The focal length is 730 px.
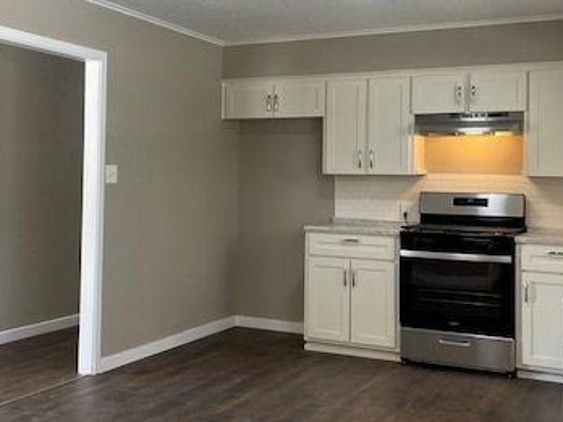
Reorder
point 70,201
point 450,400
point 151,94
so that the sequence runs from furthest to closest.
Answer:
point 70,201 → point 151,94 → point 450,400

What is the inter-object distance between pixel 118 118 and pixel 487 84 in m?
2.53

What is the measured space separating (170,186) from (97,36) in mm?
1286

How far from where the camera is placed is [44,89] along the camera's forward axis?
19.0 ft

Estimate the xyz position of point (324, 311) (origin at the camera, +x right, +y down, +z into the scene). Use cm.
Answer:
(31, 72, 542)

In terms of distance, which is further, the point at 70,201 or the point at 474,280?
the point at 70,201

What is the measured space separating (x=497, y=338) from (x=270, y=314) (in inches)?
77.9

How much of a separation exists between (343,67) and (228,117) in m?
1.05

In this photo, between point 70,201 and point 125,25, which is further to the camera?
point 70,201

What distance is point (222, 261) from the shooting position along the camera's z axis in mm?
6109

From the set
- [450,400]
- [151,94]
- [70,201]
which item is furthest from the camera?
[70,201]

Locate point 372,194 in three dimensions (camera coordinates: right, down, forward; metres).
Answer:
(0.71, -0.13, 5.78)

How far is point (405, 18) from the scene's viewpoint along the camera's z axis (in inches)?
199

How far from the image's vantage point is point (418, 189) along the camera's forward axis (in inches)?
221

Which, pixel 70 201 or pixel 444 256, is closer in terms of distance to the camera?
pixel 444 256

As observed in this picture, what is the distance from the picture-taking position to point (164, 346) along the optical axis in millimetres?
5338

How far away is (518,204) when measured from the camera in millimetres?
5190

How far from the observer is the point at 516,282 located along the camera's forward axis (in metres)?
4.84

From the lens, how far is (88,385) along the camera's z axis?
14.5ft

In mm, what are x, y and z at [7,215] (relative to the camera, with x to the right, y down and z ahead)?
(-2086, 36, 5517)

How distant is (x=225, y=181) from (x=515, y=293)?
2453 millimetres

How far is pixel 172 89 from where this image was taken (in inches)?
211

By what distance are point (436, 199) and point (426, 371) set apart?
1234 millimetres
